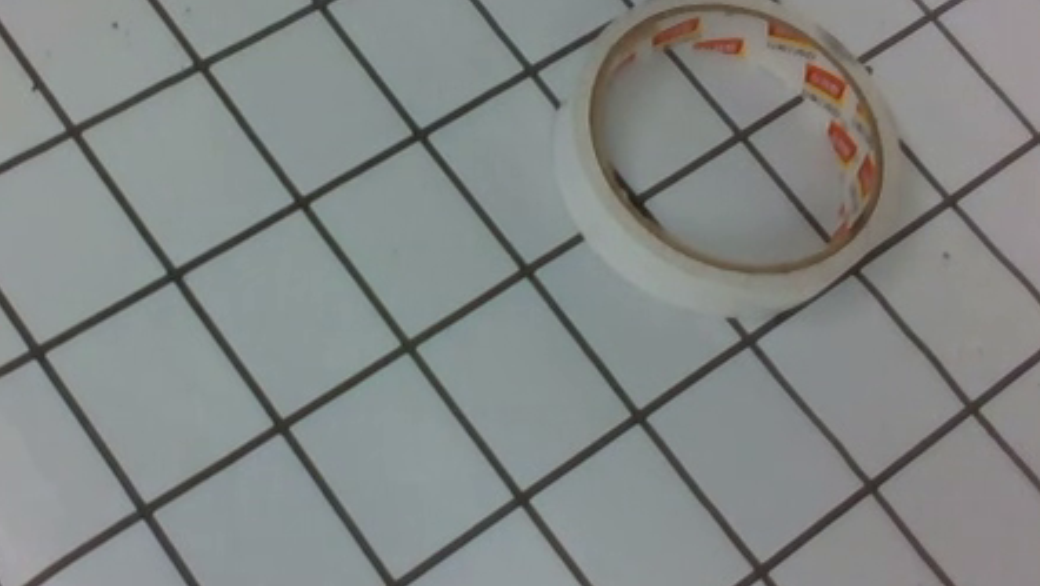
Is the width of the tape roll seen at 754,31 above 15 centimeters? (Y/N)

N

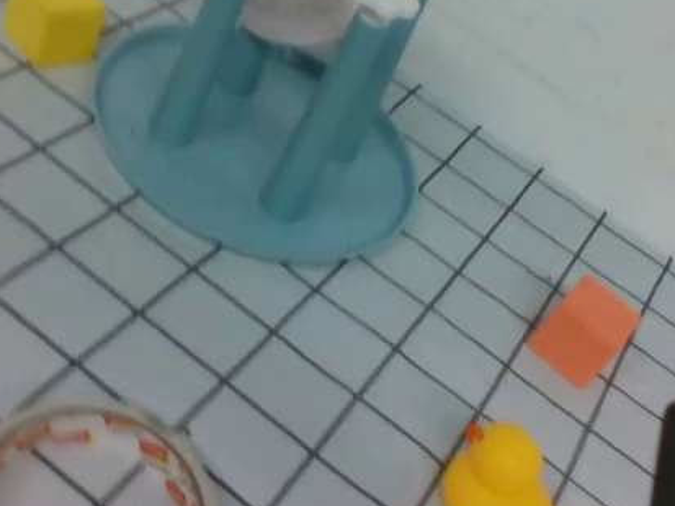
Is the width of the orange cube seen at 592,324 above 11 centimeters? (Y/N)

N

